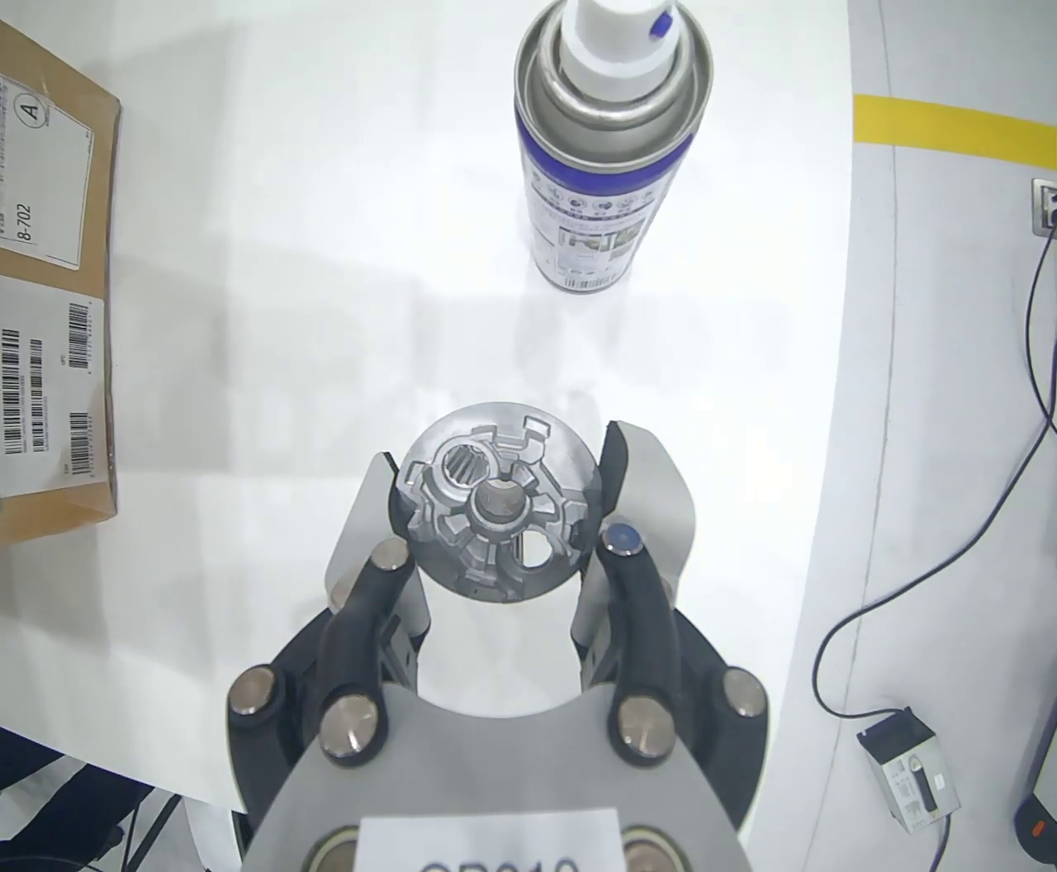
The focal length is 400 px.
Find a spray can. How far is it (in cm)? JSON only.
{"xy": [611, 80], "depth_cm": 7.2}
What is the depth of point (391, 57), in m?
0.177
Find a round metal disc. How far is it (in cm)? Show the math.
Location: (497, 476)
Edges: (498, 402), (498, 601)
Size in the image = 601 - 402 = 199 px
Physical size: about 5.2 cm
Distance = focal length * physical size / size in the image = 400 * 5.2 / 199 = 10.5 cm
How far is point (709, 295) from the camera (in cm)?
17.3
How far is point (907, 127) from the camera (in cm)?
64.5
